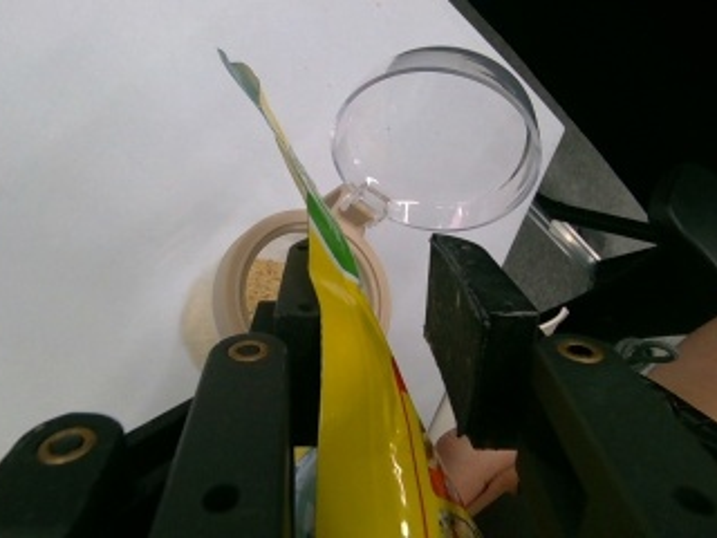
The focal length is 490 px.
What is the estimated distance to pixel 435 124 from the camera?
0.602 feet

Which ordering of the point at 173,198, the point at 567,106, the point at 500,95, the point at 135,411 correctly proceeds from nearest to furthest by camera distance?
the point at 500,95, the point at 135,411, the point at 173,198, the point at 567,106

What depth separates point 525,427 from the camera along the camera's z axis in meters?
0.082

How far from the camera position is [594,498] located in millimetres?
56

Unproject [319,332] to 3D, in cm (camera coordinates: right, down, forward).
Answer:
(-0.7, 1.1, 8.6)

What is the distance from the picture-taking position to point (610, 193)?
5.092ft

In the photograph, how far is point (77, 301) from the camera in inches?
9.60

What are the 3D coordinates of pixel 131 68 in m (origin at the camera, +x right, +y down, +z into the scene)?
(-0.137, -0.120, 0.284)

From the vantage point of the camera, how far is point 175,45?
0.301 metres

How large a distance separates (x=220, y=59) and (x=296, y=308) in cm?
27.8

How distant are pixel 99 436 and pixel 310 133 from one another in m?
0.301

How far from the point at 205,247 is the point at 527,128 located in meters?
0.191

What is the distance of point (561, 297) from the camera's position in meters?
1.376

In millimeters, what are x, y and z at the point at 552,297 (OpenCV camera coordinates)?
(530, 77, 1361)

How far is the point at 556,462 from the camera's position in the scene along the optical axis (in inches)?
2.83

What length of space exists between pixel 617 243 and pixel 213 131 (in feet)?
4.994

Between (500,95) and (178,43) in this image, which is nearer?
(500,95)

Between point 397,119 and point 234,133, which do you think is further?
point 234,133

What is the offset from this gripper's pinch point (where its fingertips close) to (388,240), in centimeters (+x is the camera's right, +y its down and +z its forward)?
(1.7, -2.2, 24.0)

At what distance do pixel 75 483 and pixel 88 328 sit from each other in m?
0.220

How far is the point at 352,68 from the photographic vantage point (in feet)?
1.209

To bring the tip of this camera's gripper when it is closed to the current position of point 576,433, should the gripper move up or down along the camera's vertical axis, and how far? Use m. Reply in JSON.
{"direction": "down", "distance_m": 0.018}

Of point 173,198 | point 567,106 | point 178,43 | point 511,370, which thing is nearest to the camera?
point 511,370

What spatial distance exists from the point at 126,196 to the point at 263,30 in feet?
0.515

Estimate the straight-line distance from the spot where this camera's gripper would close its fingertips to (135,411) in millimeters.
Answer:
195

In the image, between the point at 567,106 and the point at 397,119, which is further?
the point at 567,106

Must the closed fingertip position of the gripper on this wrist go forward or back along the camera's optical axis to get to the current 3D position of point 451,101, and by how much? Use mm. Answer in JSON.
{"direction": "forward", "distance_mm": 59}
